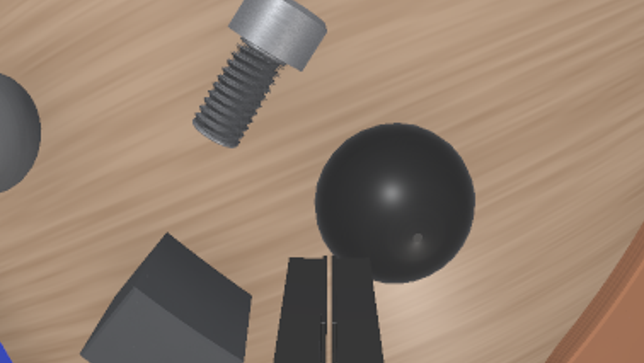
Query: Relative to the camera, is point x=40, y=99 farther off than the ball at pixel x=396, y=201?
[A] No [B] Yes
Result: B
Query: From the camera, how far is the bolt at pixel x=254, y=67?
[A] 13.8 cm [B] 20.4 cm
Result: A
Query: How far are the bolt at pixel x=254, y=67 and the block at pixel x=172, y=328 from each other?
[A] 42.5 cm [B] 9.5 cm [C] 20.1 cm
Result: B
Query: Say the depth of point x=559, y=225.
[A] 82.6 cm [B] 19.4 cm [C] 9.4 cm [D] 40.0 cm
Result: B
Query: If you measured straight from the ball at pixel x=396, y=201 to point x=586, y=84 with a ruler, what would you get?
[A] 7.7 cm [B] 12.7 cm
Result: B
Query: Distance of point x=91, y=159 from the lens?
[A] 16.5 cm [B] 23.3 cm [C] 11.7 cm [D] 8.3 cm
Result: A
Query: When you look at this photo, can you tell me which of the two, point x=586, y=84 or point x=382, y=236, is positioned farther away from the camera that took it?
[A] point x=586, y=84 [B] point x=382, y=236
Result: A
